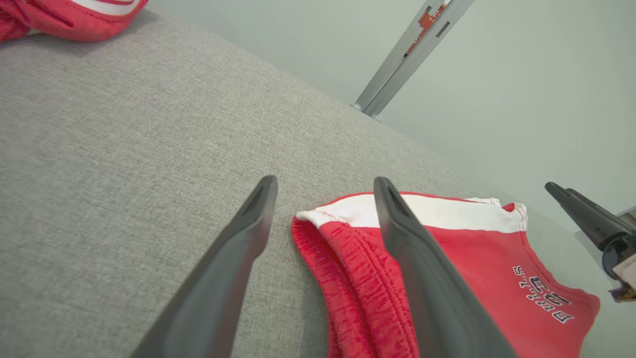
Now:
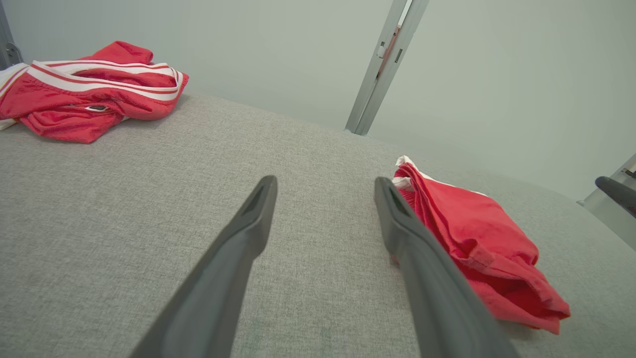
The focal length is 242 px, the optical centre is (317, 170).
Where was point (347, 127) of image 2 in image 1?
[357, 101]
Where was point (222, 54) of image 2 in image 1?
out of view
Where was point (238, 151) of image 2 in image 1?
[205, 119]
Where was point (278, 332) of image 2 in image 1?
out of view
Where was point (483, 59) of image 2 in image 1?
[537, 59]
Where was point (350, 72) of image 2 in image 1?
[380, 35]
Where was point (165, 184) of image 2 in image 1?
[58, 164]
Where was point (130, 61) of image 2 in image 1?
out of view
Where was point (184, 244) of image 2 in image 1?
[55, 297]
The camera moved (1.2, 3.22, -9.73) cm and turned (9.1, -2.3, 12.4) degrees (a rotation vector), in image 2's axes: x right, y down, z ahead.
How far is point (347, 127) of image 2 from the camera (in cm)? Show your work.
In image 1: (357, 101)
Lens distortion: small
Corrected for the turn = (357, 101) rotated by (-9.1, 2.3, -12.4) degrees = (354, 133)
Shift in x = 354 - 347 = 7 px, too small to triangulate
Estimated depth: about 75.8 cm
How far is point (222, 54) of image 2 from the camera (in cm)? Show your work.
In image 1: out of view, so can't triangulate
Estimated depth: about 63.9 cm
